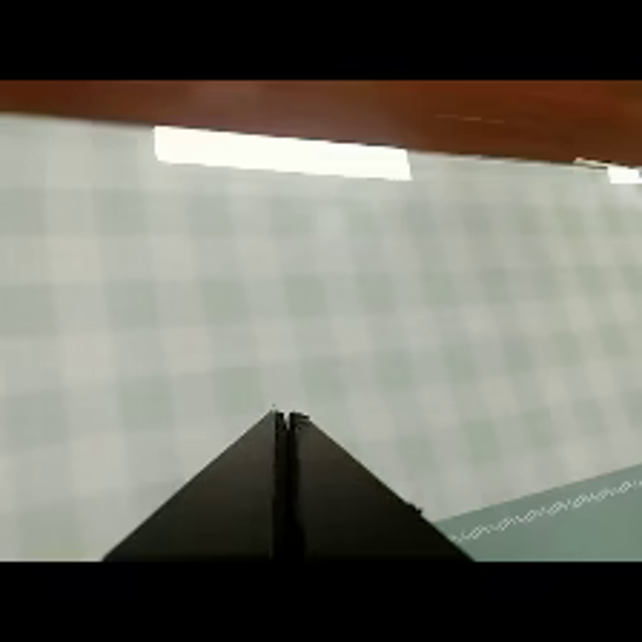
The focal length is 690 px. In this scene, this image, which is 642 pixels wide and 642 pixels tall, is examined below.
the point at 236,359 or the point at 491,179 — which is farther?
the point at 491,179

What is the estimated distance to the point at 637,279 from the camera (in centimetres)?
80.9

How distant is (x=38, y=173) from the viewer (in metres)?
0.52

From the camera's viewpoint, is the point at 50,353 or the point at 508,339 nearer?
the point at 50,353

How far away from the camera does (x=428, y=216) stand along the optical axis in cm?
69.0

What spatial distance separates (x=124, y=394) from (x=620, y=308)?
0.57 metres

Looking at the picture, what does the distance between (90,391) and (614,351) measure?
556 millimetres

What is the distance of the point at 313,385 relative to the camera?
0.57 m

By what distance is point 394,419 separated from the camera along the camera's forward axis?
0.59 metres

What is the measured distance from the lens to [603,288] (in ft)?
2.54

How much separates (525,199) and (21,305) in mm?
545

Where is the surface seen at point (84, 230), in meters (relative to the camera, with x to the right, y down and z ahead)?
(-0.162, -0.077, 0.521)

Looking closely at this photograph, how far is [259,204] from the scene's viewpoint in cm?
60.1

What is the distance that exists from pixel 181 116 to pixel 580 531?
52.2 cm

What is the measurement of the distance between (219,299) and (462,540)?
0.29 m

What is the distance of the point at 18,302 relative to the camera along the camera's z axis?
0.48 meters

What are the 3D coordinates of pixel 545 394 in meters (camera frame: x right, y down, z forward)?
(0.244, 0.061, 0.682)

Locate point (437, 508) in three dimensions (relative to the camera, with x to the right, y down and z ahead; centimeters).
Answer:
(11.7, 15.0, 58.3)

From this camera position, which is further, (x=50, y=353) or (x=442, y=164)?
(x=442, y=164)

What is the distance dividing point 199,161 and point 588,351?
0.45 m

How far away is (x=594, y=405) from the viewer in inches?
27.79
